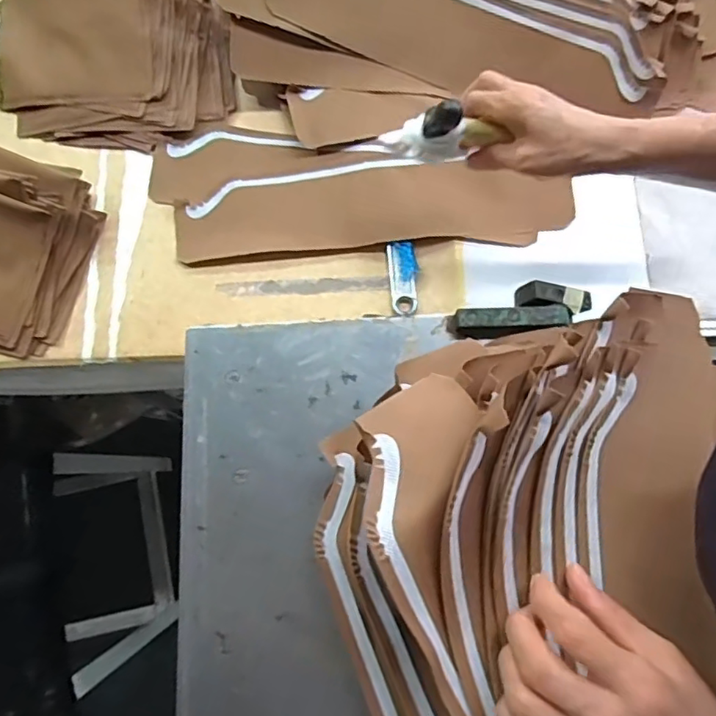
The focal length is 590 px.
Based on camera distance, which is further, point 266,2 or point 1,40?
point 1,40

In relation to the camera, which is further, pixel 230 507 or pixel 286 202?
pixel 286 202

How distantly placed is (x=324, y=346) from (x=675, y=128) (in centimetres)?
28.6

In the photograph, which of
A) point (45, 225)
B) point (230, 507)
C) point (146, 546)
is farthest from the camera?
point (146, 546)

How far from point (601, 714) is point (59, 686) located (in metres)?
0.716

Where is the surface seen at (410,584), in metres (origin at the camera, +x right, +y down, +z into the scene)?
(0.028, 0.124, 0.326)

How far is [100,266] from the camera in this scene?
0.607 meters

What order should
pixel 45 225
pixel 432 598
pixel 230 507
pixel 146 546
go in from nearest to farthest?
pixel 432 598 → pixel 230 507 → pixel 45 225 → pixel 146 546

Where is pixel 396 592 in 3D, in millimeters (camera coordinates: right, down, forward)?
(21, 127, 323)

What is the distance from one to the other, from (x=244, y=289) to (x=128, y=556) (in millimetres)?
707

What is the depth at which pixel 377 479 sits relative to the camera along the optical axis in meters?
0.334

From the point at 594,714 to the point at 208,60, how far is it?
0.678 metres

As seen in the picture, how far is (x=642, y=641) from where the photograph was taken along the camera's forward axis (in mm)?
320

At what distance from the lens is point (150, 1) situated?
612 mm

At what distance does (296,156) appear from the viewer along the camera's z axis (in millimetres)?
622

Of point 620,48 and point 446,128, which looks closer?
point 446,128

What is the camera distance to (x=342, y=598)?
1.254ft

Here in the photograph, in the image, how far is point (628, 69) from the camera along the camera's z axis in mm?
584

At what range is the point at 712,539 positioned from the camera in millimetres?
311

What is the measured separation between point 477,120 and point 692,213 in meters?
0.284

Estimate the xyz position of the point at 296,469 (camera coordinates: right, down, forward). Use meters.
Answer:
(-0.046, 0.082, 0.436)

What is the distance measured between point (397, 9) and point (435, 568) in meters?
0.551

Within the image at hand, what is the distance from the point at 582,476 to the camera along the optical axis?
366mm
